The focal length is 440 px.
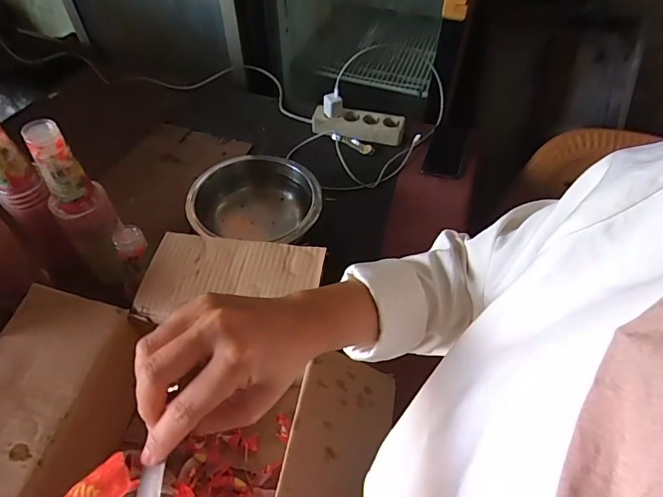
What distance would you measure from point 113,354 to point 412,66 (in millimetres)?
1105

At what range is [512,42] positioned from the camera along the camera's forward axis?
122.8 cm

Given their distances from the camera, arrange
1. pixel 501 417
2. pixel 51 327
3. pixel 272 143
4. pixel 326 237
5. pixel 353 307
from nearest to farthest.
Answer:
1. pixel 501 417
2. pixel 353 307
3. pixel 51 327
4. pixel 326 237
5. pixel 272 143

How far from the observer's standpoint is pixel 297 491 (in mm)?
416

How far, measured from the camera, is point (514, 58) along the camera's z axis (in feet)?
4.159

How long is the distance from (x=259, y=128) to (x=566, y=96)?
1059mm

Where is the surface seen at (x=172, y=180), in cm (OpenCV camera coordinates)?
(-33.4, -14.4, 91.4)

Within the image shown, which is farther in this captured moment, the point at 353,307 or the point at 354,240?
the point at 354,240

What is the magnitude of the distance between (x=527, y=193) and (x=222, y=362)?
101.0 cm

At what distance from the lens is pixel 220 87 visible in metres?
1.099

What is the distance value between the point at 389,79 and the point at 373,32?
0.633 ft

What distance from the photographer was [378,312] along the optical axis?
0.324m

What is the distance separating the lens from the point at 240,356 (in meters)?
0.231

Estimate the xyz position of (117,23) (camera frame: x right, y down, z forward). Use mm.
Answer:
(-589, -618, 1184)

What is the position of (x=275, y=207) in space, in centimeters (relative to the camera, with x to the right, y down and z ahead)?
(-10.3, -7.5, 80.9)

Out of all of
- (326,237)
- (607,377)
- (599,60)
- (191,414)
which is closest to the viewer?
(607,377)

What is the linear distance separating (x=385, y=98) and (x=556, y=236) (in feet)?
3.497

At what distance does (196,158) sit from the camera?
0.935 m

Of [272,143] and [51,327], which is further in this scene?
[272,143]

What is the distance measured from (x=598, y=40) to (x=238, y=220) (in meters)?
1.274

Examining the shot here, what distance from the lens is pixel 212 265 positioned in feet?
1.870

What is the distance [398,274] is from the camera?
0.349 m

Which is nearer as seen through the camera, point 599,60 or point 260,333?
point 260,333
